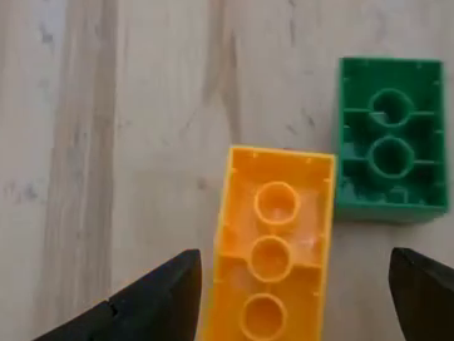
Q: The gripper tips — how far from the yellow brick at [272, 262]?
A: About 0.8 centimeters from the yellow brick at [272, 262].
